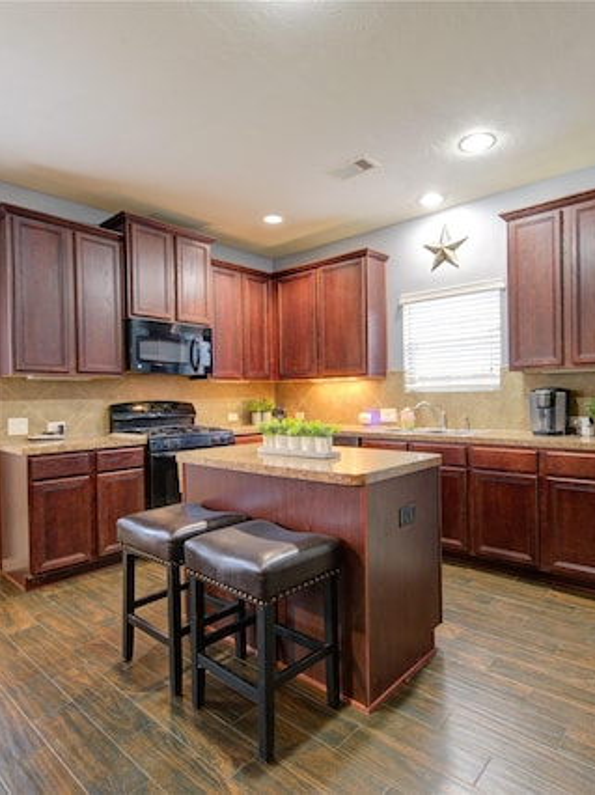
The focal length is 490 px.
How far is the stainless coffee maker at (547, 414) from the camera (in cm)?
341.0
